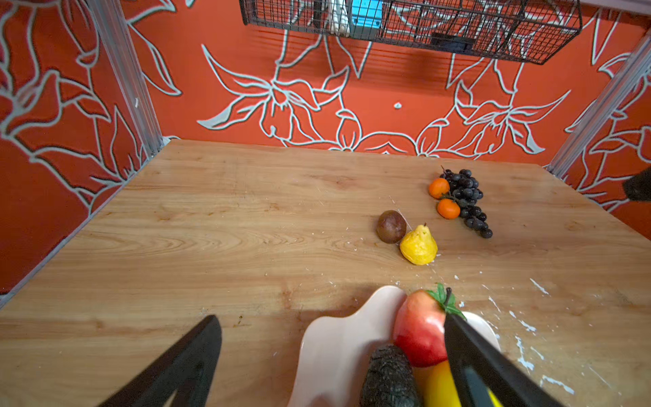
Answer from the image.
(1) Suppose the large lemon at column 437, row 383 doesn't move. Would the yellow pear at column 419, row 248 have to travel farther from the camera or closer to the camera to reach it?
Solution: closer
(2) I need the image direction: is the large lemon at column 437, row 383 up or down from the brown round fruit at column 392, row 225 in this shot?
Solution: down
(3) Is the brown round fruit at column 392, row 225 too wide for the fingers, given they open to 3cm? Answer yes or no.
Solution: Yes
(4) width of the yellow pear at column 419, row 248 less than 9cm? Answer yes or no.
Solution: Yes
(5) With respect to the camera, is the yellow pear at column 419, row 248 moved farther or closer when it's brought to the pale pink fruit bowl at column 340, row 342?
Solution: closer
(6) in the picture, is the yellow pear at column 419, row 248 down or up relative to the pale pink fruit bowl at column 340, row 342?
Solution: up
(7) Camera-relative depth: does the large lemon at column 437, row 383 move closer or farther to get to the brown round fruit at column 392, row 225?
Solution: farther
